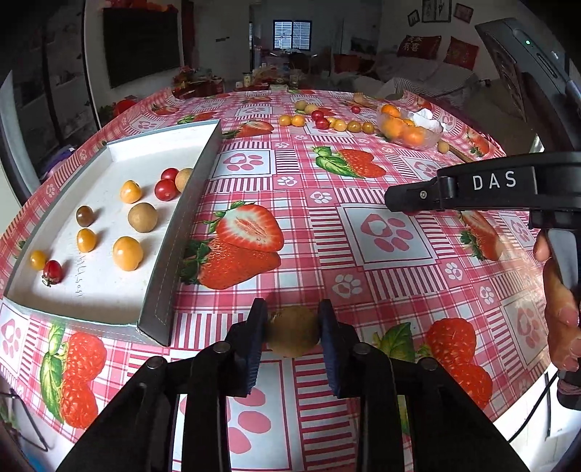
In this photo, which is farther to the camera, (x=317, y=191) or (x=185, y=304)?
(x=317, y=191)

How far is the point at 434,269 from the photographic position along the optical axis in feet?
0.494

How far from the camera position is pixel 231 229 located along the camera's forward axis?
171 mm

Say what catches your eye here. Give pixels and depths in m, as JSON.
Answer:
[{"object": "white tray", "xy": [181, 232], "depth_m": 0.143}, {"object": "tan-brown round fruit", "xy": [292, 330], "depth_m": 0.102}]

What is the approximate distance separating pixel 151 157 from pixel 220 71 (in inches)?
188.84

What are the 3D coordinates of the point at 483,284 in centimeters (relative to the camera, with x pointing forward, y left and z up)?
(14.0, -16.4, -3.1)

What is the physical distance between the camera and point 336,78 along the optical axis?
2.742 meters

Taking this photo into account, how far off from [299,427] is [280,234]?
5.12 inches

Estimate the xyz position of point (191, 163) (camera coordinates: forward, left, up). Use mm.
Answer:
(239, 124, 104)

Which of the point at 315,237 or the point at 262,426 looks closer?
the point at 262,426

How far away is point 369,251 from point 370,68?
388.8 centimetres

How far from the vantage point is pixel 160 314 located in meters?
0.103

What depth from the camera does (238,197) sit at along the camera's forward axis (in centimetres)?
19.7

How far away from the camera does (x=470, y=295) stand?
0.133 meters

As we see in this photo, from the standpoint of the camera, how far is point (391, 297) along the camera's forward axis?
0.442 ft

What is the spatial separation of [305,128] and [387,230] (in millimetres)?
241

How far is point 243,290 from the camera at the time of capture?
5.36 inches

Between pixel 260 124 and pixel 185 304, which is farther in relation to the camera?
pixel 260 124
